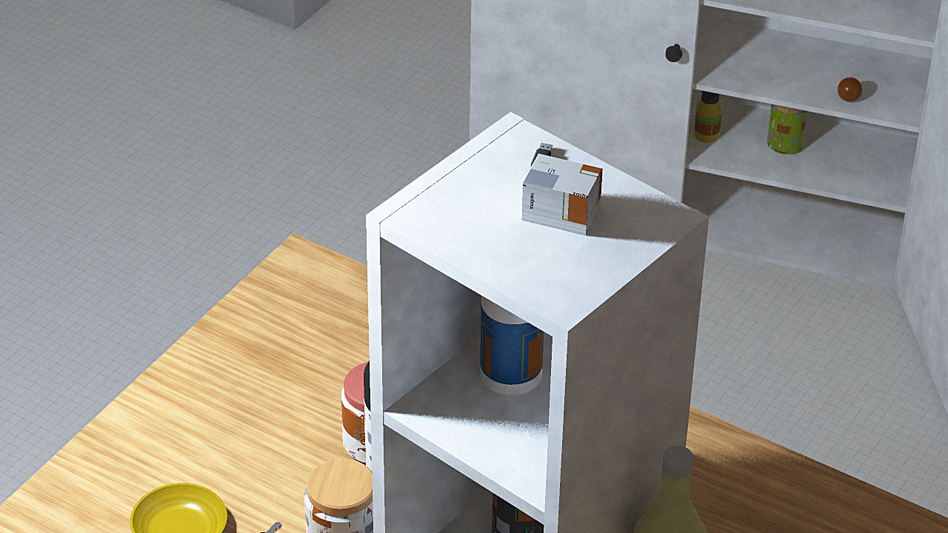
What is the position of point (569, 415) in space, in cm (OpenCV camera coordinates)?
(9.1, 14.1, 225.1)

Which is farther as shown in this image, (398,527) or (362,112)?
(362,112)

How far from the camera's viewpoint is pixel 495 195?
2.315 metres

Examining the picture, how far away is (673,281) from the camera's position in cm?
229.7

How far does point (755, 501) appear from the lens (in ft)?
8.962

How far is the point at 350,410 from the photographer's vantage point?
8.930 feet

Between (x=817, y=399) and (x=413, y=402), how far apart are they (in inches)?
59.17

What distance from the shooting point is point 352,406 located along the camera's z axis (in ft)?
8.920

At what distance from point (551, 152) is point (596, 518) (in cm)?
37.3

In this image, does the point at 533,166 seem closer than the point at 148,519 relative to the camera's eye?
Yes

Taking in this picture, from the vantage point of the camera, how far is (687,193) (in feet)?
13.782

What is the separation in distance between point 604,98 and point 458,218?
168.8 centimetres

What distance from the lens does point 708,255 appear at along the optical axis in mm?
4091

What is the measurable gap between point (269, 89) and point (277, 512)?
6.008 feet

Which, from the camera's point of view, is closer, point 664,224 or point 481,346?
point 664,224

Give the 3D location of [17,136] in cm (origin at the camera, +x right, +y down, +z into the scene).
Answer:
(-82.7, -23.5, 431.6)

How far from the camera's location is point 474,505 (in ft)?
8.851
